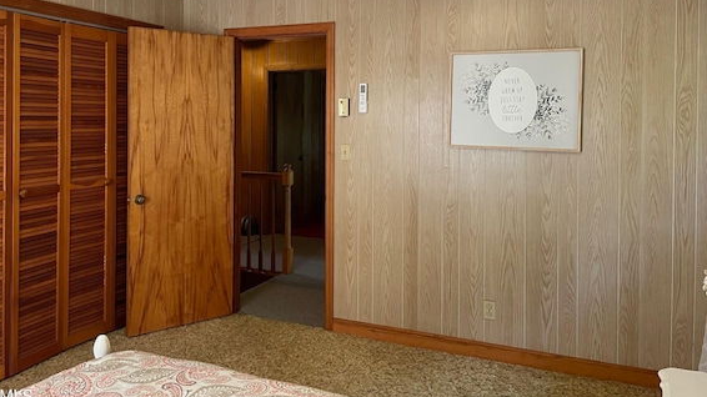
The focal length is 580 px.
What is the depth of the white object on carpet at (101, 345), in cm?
215.9
